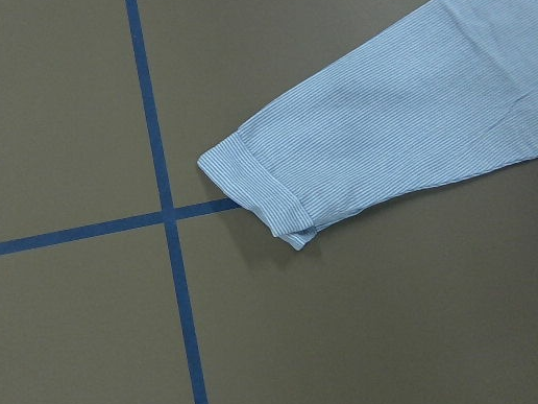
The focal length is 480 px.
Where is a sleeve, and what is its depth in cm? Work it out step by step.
Pixel: (470, 88)
Opposite edges: (384, 30), (463, 178)
Size in the image = √((463 - 384)² + (178 - 30)²) = 168 px
Physical size ≈ 15.5 cm
Distance = focal length × physical size / size in the image = 480 × 15.5 / 168 = 44.3 cm
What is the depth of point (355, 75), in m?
0.438
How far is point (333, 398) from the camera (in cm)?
38.2
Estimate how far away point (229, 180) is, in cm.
40.2
